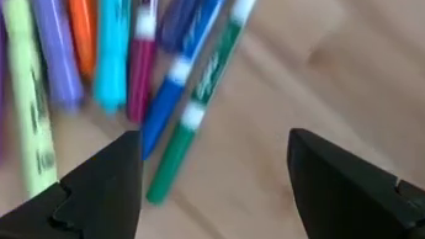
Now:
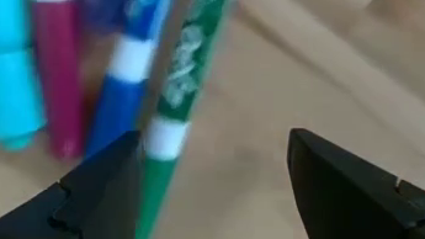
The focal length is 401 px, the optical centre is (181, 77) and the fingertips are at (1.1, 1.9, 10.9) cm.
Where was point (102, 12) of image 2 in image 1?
[170, 44]
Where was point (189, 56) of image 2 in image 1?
[210, 71]
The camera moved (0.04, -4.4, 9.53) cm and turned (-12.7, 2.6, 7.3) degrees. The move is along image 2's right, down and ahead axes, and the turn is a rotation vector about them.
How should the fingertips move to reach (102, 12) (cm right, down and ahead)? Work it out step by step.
Match in image 1: (170, 44)
Lens distortion: small
Corrected for the turn = (170, 44) rotated by (12.7, -2.6, -7.3) degrees = (141, -46)
Disparity in y = -46 - 12 = -58 px
Pixels from centre = -46 - 77 = -123 px
Depth = (focal length * move down - pixels from centre * move ahead) / disparity = (401 * (-4.4) - (-123) * 9.53) / (-58) = (-1764.4 - (-1172.19)) / (-58) = -592.21 / (-58) = 10.2 cm
Right of the camera = (x - centre x) * depth / focal length = (102 - 181) * 10.2 / 401 = -2.0 cm
Down from the camera = (y - centre y) * depth / focal length = (12 - 77) * 10.2 / 401 = -1.7 cm
Offset = (right, down, depth) - fingertips = (-2.0, -1.7, 10.2) - (1.1, 1.9, 10.9) = (-3.1, -3.6, -0.7) cm
Between the fingers? no
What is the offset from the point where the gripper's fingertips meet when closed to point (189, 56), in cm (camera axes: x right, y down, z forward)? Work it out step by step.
Match in image 1: (210, 71)
Lens distortion: small
Corrected for the turn = (210, 71) rotated by (12.7, -2.6, -7.3) degrees = (186, -22)
Disparity in y = -22 - 56 = -78 px
Pixels from centre = -22 - 77 = -99 px
Depth = (focal length * move down - pixels from centre * move ahead) / disparity = (401 * (-4.4) - (-99) * 9.53) / (-78) = (-1764.4 - (-943.47)) / (-78) = -820.93 / (-78) = 10.5 cm
Right of the camera = (x - centre x) * depth / focal length = (189 - 181) * 10.5 / 401 = 0.2 cm
Down from the camera = (y - centre y) * depth / focal length = (56 - 77) * 10.5 / 401 = -0.5 cm
Offset = (right, down, depth) - fingertips = (0.2, -0.5, 10.5) - (1.1, 1.9, 10.9) = (-0.9, -2.4, -0.4) cm
Between the fingers? no
